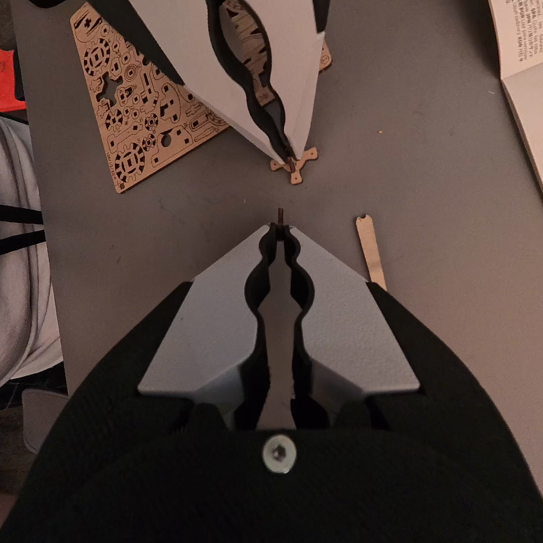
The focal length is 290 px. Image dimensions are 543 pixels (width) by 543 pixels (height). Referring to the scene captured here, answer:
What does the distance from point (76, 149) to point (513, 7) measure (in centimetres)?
30.0

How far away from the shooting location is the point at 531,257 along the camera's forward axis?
12.8cm

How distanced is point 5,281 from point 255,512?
0.363 m

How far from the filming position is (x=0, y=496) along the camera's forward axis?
0.877 ft

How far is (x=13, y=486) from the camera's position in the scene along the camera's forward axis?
1.543m

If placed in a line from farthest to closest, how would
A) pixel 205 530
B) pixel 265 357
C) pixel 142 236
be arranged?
pixel 142 236, pixel 265 357, pixel 205 530

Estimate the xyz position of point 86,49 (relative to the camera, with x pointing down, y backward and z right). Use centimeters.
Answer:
(-18.4, -23.4, -15.2)

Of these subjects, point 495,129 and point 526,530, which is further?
point 495,129

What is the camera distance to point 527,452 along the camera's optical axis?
134 millimetres

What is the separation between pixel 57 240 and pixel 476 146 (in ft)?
1.032

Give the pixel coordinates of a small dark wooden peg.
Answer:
[280, 216]

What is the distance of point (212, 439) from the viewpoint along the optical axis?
0.181 feet

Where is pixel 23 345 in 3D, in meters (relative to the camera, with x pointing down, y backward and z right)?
(0.078, -0.335, -0.267)

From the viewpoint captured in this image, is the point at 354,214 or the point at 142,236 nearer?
the point at 354,214

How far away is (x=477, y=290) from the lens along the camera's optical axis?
0.138 m

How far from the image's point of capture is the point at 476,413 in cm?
6.0

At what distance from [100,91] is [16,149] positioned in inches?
6.92

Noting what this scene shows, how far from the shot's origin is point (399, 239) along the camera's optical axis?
15.0cm
